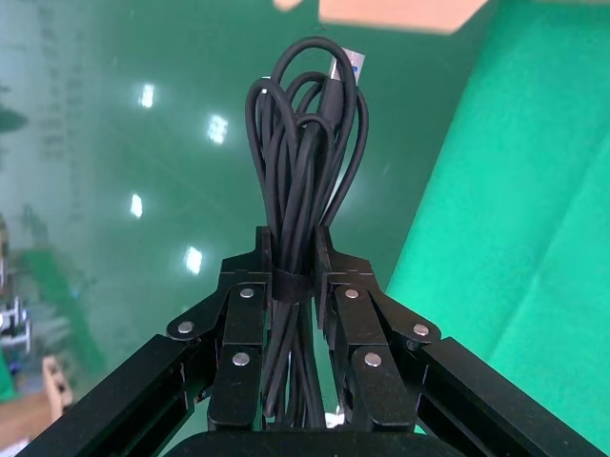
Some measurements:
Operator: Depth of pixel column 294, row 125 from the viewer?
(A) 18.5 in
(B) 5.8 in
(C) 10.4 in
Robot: B
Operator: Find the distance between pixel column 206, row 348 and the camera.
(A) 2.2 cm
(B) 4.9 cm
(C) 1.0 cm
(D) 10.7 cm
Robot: D
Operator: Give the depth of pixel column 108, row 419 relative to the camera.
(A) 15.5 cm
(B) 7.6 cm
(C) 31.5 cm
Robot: B
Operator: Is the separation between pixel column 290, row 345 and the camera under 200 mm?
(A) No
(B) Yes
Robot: B
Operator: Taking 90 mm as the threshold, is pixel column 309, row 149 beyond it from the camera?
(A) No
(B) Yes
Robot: B
